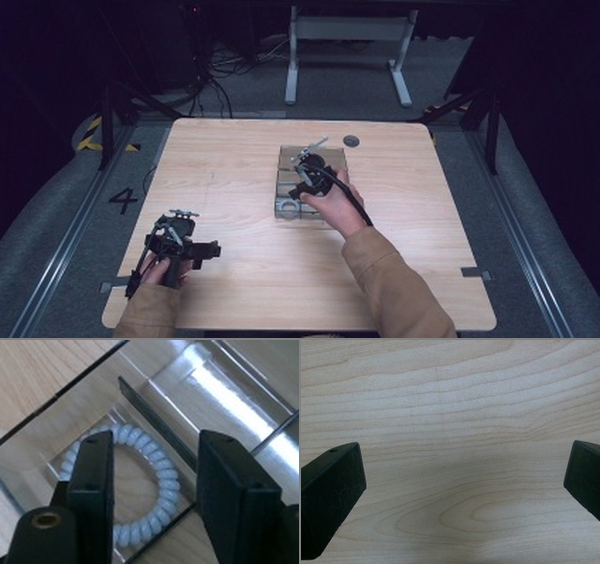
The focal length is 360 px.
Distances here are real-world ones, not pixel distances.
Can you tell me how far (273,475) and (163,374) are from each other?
0.230 feet

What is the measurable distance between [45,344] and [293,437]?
0.13m

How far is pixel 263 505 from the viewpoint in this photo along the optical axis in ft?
0.24

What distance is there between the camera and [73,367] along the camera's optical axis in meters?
0.18

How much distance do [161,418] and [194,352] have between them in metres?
0.04

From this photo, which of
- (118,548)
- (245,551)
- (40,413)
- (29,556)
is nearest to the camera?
(29,556)

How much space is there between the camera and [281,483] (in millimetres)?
165

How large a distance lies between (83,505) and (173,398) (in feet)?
0.36

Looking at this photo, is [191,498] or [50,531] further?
[191,498]

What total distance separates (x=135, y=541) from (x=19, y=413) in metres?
0.09

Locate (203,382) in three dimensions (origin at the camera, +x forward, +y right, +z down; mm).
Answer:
(178, 26, -34)

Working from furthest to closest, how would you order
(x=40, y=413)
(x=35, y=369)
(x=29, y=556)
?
(x=35, y=369), (x=40, y=413), (x=29, y=556)

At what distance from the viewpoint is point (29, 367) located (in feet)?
0.60

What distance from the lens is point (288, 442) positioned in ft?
0.56

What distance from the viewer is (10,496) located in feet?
0.41

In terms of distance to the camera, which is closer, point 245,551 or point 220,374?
point 245,551

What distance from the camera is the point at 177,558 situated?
0.16 meters

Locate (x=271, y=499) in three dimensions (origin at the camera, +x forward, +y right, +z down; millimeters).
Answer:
(74, 24, 9)

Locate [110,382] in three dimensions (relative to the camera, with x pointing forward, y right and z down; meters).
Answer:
(0.151, -0.017, -0.030)

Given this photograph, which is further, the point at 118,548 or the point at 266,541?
the point at 118,548

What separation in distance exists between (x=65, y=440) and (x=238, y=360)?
9.3 cm

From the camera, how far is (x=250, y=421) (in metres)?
0.17

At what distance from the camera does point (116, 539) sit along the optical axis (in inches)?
6.07
